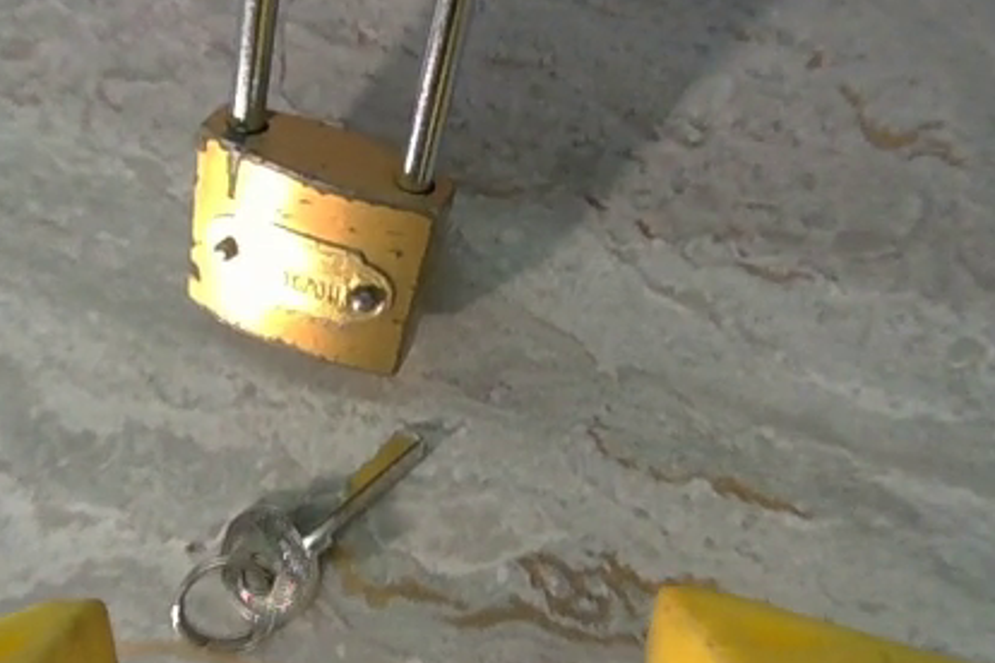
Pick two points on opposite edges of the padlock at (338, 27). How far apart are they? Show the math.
Actual size ≈ 2.4 cm
Opposite edges: (241, 12), (460, 47)
Size in the image = √((460 − 241)² + (47 − 12)²) = 222 px
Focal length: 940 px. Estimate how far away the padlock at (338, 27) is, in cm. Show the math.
Distance = focal length × actual size ÷ size in the image = 940 × 2.4 ÷ 222 = 10.2 cm
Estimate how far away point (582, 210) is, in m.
0.119
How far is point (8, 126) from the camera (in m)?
0.137
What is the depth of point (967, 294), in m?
0.110
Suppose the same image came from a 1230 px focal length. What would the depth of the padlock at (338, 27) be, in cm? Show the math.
Distance = focal length × actual size ÷ size in the image = 1230 × 2.4 ÷ 222 = 13.3 cm
